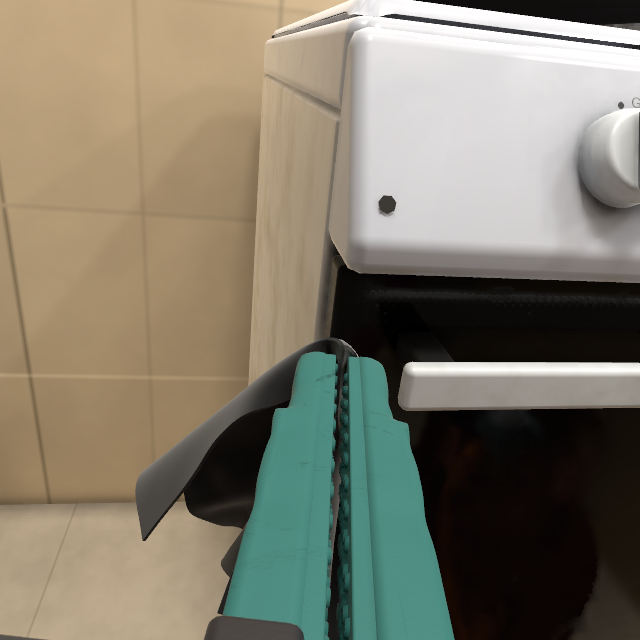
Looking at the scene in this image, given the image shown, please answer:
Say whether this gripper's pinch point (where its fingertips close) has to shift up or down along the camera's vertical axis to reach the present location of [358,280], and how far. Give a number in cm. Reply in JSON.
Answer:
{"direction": "up", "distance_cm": 3.8}

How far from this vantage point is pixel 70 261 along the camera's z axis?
2.852 ft

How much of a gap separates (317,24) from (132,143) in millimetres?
510

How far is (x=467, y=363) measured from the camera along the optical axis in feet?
0.826

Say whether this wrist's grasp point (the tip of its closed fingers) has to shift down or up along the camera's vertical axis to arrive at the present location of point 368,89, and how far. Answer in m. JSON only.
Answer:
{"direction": "up", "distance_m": 0.115}

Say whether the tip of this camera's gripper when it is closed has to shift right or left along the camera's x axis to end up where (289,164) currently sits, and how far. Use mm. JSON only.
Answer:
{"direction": "left", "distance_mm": 30}

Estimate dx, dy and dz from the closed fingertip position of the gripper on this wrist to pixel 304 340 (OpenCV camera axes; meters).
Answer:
(-0.016, -0.005, 0.174)

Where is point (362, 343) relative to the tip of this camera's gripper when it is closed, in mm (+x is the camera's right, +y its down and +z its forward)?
(17, -6, 120)

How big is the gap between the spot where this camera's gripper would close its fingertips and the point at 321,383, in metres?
0.024

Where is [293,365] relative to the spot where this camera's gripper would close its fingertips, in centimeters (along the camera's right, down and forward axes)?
(-1.4, -0.4, 0.3)

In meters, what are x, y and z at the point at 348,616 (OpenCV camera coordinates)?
(0.004, 0.044, 0.080)

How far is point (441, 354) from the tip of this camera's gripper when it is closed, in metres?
0.112

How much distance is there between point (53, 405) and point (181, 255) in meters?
0.376

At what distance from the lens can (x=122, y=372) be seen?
96.8 cm

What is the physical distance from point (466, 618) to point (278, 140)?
1.438 ft

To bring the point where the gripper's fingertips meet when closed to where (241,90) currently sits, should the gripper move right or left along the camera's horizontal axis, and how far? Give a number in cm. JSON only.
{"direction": "left", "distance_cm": 12.1}

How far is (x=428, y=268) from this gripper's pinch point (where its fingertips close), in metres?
0.092

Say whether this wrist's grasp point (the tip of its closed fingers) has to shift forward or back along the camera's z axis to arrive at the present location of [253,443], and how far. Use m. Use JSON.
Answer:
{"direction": "forward", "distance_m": 0.042}

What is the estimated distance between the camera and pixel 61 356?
940mm

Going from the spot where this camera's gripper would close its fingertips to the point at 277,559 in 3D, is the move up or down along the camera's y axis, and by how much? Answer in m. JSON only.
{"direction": "down", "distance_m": 0.018}
